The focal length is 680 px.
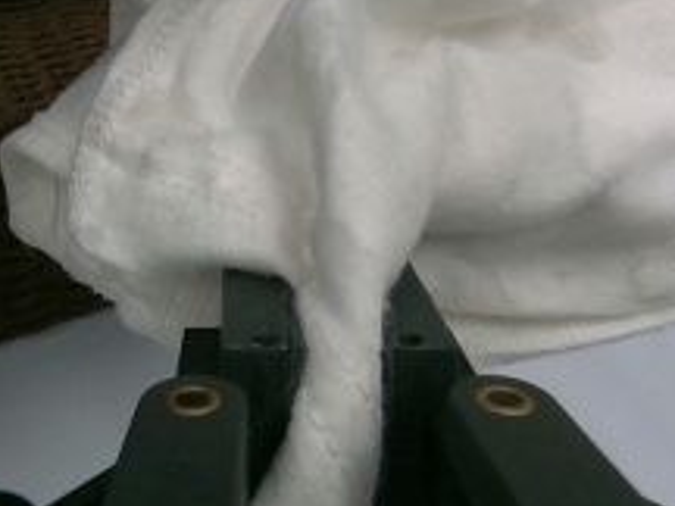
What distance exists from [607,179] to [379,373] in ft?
0.143

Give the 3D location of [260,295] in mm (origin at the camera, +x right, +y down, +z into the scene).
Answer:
(-10, 6, 89)

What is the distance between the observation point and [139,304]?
0.106m

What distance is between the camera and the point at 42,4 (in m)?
0.440

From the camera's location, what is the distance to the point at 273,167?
0.304ft

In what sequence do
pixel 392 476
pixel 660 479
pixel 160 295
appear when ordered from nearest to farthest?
pixel 392 476
pixel 160 295
pixel 660 479

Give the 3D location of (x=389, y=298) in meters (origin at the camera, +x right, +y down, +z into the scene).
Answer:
(0.006, 0.006, 0.090)

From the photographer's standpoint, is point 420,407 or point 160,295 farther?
point 160,295

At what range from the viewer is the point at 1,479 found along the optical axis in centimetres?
24.3

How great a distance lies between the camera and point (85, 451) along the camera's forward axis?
0.259 meters

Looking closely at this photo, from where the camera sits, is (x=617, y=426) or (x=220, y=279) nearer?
(x=220, y=279)

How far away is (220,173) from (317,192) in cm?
1.3

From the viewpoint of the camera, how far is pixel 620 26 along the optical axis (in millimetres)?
111

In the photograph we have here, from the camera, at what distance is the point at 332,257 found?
0.086 meters

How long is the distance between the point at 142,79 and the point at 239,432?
55 mm

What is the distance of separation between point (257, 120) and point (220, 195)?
0.012m

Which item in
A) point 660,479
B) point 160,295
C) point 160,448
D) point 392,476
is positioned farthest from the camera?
point 660,479

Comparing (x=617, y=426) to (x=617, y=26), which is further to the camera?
(x=617, y=426)

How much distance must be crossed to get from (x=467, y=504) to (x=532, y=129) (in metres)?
0.052

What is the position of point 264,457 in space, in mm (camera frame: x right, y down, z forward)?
(-9, 25, 81)

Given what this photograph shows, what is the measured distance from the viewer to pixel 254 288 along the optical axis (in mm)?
90

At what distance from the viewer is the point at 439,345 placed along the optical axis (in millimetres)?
81

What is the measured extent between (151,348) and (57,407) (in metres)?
0.048
